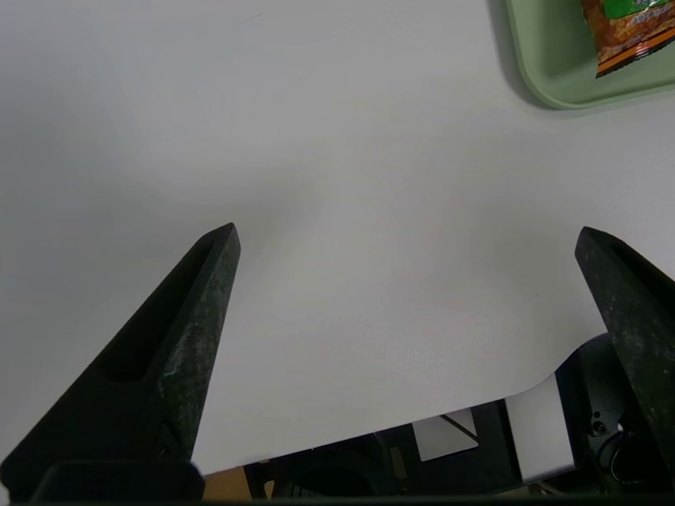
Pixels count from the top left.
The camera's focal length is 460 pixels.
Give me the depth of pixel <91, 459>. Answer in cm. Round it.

Pixel <91, 459> sits about 6 cm away.

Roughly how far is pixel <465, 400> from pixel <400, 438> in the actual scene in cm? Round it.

approx 13 cm

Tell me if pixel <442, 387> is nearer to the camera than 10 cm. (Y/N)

N.

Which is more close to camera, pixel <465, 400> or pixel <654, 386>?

The closer one is pixel <654, 386>.

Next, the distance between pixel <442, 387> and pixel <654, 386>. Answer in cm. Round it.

roughly 20 cm

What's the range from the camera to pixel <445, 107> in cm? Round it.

It's 27 cm away.

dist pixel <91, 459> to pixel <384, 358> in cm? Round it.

The distance is about 22 cm.

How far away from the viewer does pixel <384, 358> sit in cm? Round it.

Roughly 28 cm from the viewpoint.

